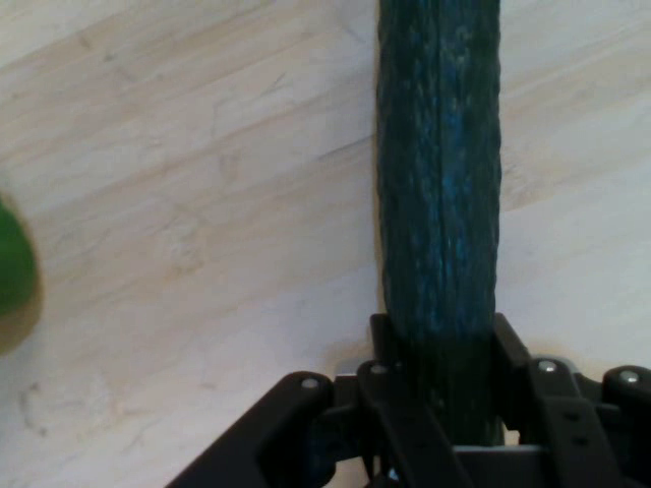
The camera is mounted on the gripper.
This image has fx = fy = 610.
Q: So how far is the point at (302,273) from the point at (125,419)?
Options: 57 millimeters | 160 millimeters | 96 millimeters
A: 96 millimeters
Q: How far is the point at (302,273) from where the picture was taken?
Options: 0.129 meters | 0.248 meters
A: 0.248 meters
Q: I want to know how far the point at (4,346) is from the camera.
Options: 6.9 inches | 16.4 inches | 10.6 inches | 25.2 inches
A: 10.6 inches
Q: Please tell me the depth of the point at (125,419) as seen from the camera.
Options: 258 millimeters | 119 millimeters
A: 258 millimeters
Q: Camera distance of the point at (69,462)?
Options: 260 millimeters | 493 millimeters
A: 260 millimeters
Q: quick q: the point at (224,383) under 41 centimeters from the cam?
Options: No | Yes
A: Yes
